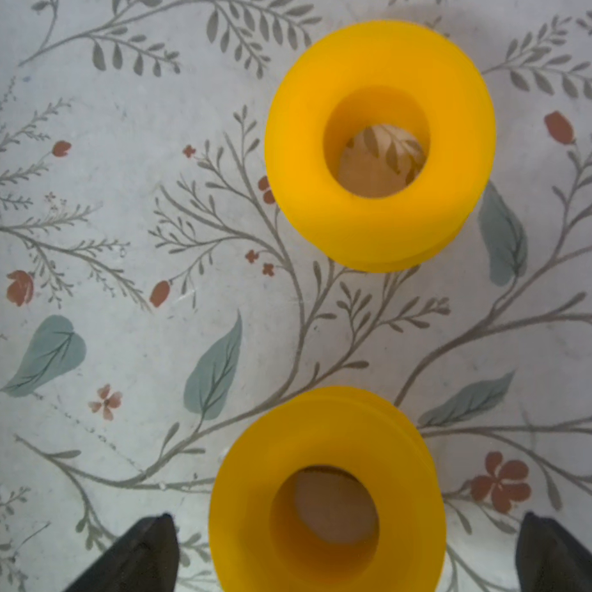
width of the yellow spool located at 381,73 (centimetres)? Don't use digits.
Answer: Six centimetres.
